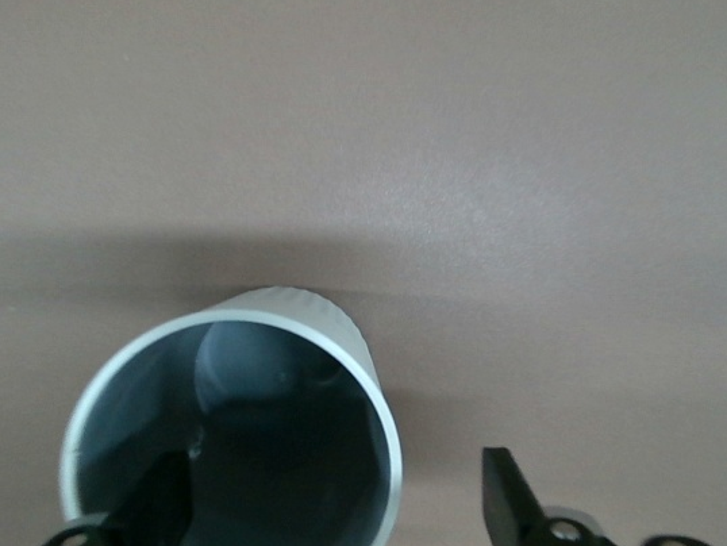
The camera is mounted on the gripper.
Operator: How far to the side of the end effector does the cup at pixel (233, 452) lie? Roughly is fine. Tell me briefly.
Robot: 42mm left, more or less.
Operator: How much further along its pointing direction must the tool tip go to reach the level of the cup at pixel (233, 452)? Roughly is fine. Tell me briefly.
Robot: Close to 37mm.
